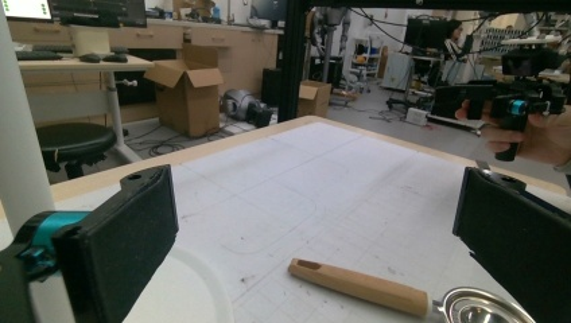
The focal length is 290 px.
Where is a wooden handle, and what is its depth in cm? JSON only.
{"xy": [385, 292], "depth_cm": 24.5}
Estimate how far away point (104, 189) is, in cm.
38.2
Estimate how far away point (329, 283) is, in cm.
25.7
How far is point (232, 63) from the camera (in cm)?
315.3
